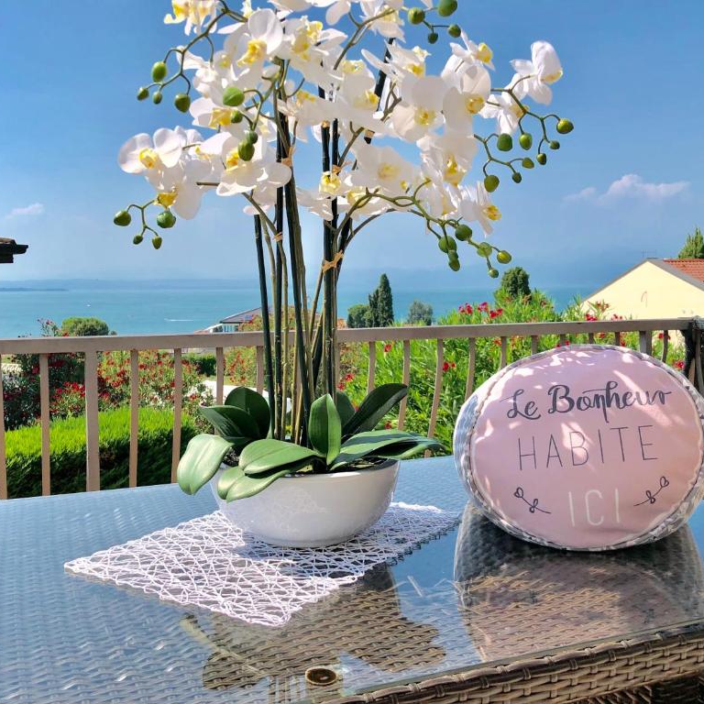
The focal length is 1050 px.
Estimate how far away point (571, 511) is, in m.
1.380
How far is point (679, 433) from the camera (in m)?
1.394
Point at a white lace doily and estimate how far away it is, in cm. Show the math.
Position in the image: (256, 565)
Edge pixels: (64, 568), (456, 522)
Apparent span = sqrt((456 - 64)^2 + (568 - 522)^2) = 395 px
Physical span ≈ 52.8 cm
Depth = focal length * physical span / apparent span = 1050 * 52.8 / 395 = 140.4 cm
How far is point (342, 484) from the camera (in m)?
1.374
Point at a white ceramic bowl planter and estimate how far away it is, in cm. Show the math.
Position in the image: (313, 507)
Edge pixels: (227, 518), (392, 494)
Apparent span = sqrt((392 - 227)^2 + (518 - 494)^2) = 167 px
Physical span ≈ 22.3 cm
Depth = focal length * physical span / apparent span = 1050 * 22.3 / 167 = 140.2 cm
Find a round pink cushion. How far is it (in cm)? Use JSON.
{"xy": [585, 447], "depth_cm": 137.4}
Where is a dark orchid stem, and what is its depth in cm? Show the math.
Position in the image: (297, 295)
Edge pixels: (286, 120), (302, 441)
Apparent span = sqrt((302 - 286)^2 + (441 - 120)^2) = 321 px
Physical span ≈ 43.0 cm
Depth = focal length * physical span / apparent span = 1050 * 43.0 / 321 = 140.7 cm
